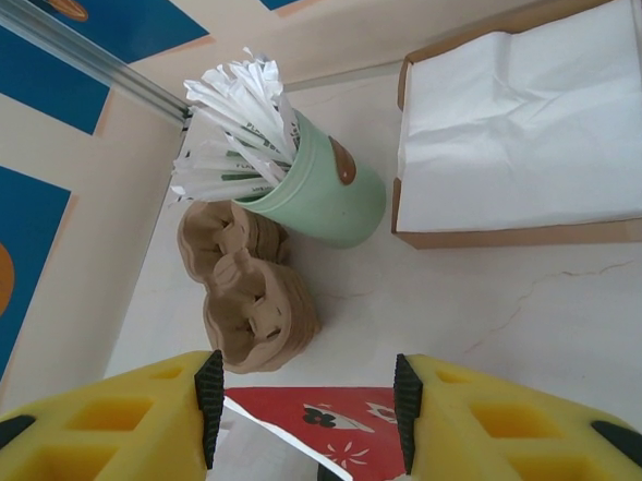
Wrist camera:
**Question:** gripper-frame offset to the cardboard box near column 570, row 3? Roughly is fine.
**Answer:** Right by 23 centimeters, up by 7 centimeters and forward by 36 centimeters

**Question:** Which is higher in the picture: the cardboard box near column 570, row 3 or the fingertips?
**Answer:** The cardboard box near column 570, row 3

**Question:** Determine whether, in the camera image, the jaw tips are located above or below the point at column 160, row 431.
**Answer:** Above

